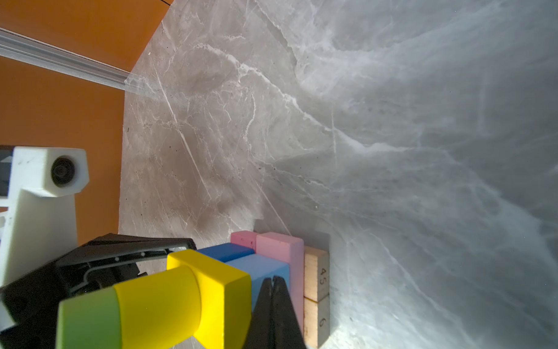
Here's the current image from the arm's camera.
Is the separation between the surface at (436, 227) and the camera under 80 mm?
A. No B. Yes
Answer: A
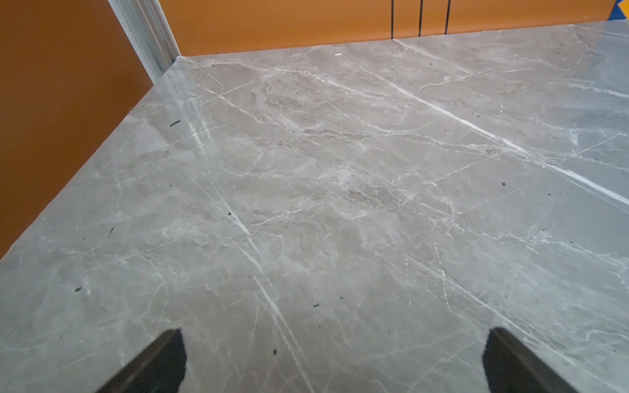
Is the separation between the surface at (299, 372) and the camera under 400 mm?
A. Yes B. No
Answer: A
